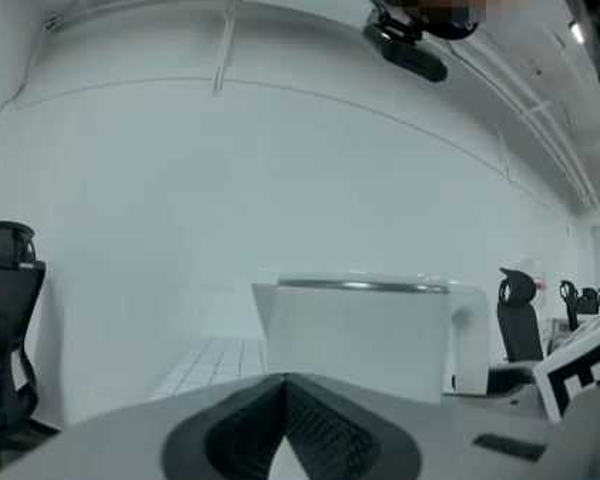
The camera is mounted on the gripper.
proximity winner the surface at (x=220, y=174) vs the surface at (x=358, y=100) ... The surface at (x=220, y=174).
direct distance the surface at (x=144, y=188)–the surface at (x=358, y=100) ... 129.8 centimetres.
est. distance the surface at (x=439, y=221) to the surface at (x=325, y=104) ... 96.2 centimetres.
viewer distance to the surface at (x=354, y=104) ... 122.3 centimetres.
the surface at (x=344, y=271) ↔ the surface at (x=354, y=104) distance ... 101.0 centimetres.
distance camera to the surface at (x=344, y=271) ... 99.2 centimetres.
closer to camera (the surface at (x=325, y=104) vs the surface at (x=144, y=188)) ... The surface at (x=144, y=188).
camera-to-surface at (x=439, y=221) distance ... 122.9 centimetres.
